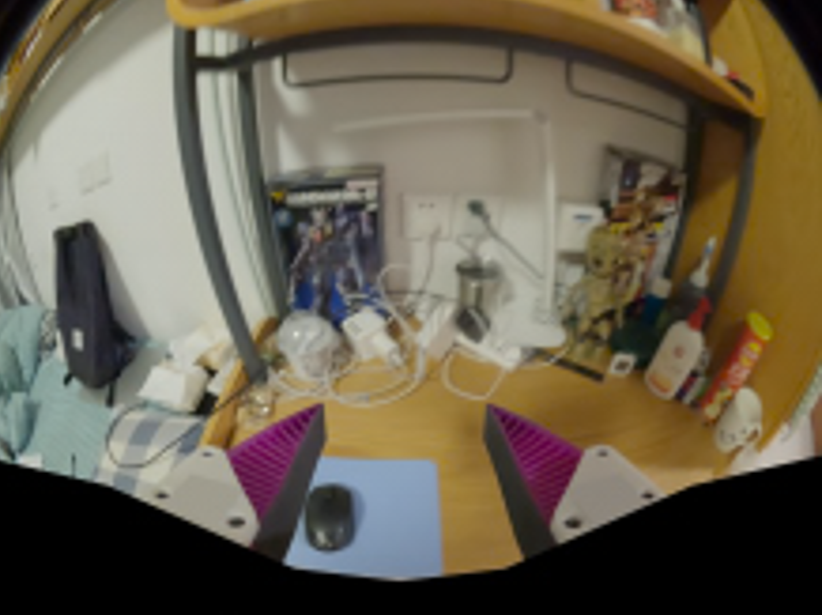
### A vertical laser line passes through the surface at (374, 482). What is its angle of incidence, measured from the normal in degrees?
around 1 deg

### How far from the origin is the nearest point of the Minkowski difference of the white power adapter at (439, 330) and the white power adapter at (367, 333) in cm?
around 3.5 cm

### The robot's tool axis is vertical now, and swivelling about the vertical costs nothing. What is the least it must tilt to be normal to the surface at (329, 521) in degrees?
around 5 deg

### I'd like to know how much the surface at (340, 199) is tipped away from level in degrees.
around 88 deg

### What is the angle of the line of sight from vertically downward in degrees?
around 53 deg

